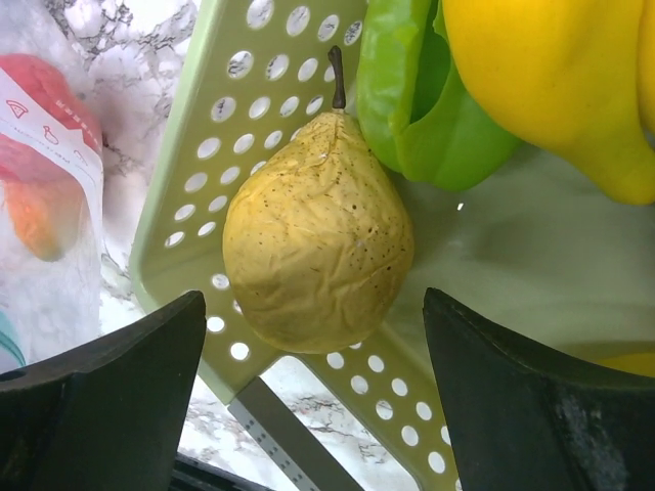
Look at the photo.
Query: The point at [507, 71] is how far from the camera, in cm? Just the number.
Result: 7.8
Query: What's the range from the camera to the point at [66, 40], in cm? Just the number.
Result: 26.9
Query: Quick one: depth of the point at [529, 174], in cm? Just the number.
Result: 14.2
